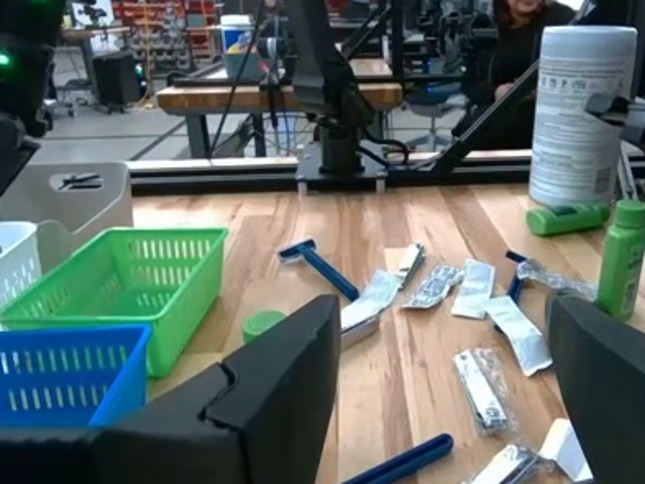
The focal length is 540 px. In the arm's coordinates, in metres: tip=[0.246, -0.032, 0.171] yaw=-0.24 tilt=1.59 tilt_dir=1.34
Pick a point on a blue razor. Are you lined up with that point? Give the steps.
Blue razor: pixel (319, 268)
Where the gripper would land if lowered straight down: below the image
Offset right in the image ≈ -0.091 m
Offset up in the image ≈ 0.373 m
Image right, in the arm's axes = (cos(yaw), sin(yaw)) = (cos(-0.24), sin(-0.24)) = (0.971, -0.238)
Image up, in the arm's axes = (-sin(yaw), cos(yaw)) = (0.238, 0.971)
Move = offset right × image right + offset up × image up = -0.091 × (0.971, -0.238) + 0.373 × (0.238, 0.971) = (0.000, 0.384) m
New position = tip + move = (0.246, -0.032) + (0.000, 0.384) = (0.246, 0.352) m
Distance to move = √(0.000² + 0.384²) = 0.384 m
Lined up (within 0.02 m)? 0.384 ≥ 0.02, so no
